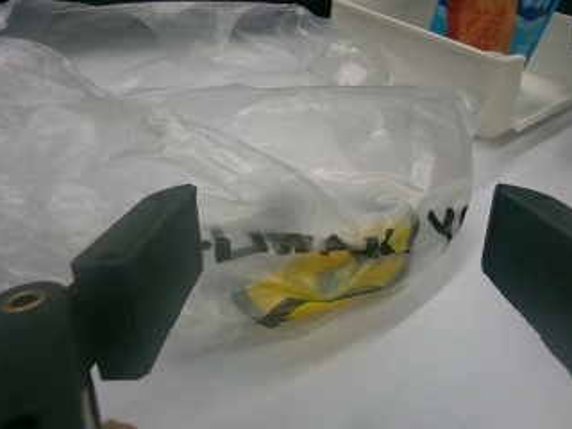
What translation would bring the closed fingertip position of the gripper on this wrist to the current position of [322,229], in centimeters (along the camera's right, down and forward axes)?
(-0.3, 0.0, 5.4)

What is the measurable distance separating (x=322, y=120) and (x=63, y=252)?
0.11 metres

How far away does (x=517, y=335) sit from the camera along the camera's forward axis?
18.4 cm

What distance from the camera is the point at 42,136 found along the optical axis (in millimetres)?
150

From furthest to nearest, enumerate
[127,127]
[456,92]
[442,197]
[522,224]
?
[456,92], [442,197], [127,127], [522,224]

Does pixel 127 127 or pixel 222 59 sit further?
pixel 222 59

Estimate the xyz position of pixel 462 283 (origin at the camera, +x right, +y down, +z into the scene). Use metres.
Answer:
(0.098, 0.038, 0.209)

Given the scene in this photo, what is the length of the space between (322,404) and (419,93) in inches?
6.36

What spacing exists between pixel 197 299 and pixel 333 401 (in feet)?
0.22

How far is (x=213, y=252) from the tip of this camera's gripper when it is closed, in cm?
6.0

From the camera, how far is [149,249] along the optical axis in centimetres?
7.6

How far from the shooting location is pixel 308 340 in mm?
175

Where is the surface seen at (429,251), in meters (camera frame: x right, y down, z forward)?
(0.074, 0.019, 0.193)

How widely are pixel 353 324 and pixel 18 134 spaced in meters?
0.16

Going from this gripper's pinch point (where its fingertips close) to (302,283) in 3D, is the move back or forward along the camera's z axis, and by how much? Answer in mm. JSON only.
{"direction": "forward", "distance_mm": 48}

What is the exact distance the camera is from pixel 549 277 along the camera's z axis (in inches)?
3.15

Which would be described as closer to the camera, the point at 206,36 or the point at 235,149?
the point at 235,149

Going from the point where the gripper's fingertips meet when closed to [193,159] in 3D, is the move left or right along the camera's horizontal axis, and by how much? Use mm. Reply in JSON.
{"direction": "left", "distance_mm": 51}

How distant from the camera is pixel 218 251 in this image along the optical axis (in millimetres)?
150

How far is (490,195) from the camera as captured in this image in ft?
0.92

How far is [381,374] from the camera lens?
0.16 m

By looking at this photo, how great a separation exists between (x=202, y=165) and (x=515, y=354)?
0.17m

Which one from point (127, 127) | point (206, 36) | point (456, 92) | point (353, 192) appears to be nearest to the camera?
point (127, 127)

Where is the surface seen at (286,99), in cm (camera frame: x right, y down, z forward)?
(0.1, -4.8, 16.3)

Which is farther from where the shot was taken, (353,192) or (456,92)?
(456,92)

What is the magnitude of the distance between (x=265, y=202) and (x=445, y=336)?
109 millimetres

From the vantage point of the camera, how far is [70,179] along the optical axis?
5.80 inches
